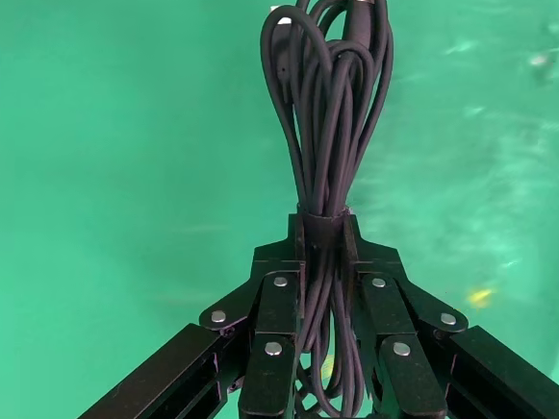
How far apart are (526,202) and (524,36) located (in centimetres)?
7.9

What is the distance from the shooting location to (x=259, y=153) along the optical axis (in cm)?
23.4

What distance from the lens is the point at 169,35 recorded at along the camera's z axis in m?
0.234

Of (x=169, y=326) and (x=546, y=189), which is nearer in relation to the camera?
(x=546, y=189)

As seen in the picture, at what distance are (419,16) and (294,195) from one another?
109 mm

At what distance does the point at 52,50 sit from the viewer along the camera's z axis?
0.254 meters

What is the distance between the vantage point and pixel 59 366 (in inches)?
11.89

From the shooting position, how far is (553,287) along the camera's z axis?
209 mm

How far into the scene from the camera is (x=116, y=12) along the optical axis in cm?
23.9

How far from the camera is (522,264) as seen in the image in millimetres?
211

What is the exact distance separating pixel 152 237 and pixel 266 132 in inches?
3.89

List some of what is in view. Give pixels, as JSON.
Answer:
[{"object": "data cable", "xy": [329, 131]}]

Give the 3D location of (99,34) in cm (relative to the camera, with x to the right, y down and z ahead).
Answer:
(-10.2, -10.0, 24.4)

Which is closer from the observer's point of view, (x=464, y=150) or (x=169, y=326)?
(x=464, y=150)

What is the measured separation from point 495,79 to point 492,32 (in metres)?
0.022

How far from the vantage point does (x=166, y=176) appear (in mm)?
251

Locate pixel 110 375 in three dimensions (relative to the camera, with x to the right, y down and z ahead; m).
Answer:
(-0.118, 0.116, 0.293)
